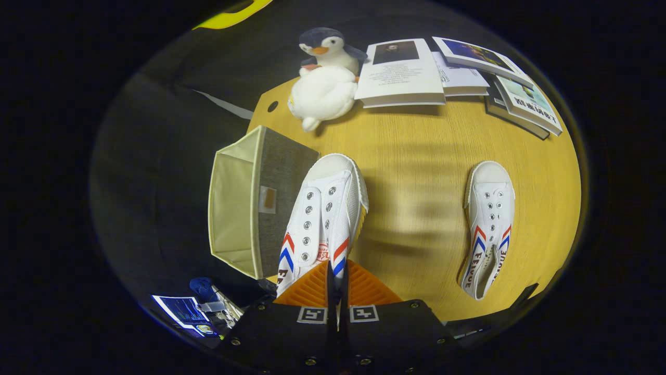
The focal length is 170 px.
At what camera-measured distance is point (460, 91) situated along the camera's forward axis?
20.5 centimetres

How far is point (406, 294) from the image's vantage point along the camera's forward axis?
261 millimetres

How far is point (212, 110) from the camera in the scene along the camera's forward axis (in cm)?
67.8

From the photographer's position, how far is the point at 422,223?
27.2 cm

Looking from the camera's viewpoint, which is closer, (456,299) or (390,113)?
(456,299)

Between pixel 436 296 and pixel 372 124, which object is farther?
pixel 372 124

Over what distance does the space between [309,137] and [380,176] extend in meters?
0.229

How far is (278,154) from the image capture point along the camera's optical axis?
0.866 ft

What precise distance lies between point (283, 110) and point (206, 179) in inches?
25.50

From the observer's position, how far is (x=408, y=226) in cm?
28.3

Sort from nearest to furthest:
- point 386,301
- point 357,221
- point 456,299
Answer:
point 386,301
point 357,221
point 456,299

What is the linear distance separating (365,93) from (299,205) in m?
0.272

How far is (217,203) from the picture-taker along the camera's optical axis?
0.318 m

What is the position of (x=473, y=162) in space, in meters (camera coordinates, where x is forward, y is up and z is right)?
(0.233, 0.066, 0.242)

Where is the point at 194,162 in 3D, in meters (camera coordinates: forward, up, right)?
(0.666, 0.197, -0.786)

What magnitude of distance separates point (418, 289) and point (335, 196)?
278 millimetres

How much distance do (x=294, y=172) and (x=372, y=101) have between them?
0.708 ft

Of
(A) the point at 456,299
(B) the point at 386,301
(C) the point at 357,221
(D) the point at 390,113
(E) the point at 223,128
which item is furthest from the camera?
(E) the point at 223,128

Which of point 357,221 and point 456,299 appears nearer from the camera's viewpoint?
point 357,221

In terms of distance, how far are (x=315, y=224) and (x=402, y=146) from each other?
251mm

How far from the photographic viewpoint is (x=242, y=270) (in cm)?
23.3

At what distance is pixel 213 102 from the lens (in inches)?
26.16

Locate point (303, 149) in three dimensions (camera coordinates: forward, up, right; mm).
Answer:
(330, 105, -71)
